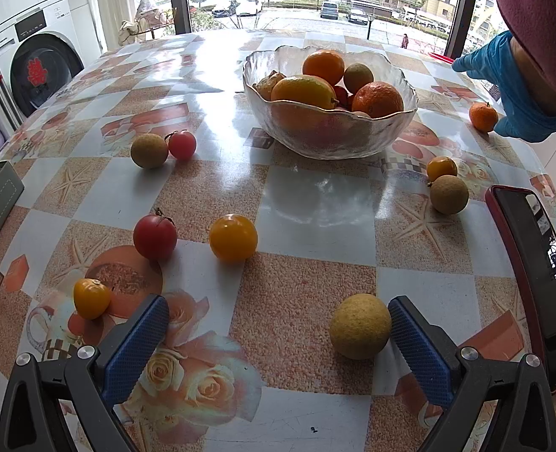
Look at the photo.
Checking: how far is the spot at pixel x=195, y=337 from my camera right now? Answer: Somewhere near 106 millimetres.
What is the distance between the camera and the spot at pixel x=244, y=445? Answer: Around 78 millimetres.
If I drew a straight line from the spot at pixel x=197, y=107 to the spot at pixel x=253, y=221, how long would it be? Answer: Estimated: 144 millimetres.
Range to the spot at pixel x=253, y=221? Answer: Around 143 millimetres.
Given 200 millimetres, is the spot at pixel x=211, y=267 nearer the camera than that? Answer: Yes.
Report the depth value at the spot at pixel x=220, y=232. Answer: Estimated at 117 millimetres.
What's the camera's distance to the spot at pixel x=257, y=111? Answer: Around 156 millimetres.
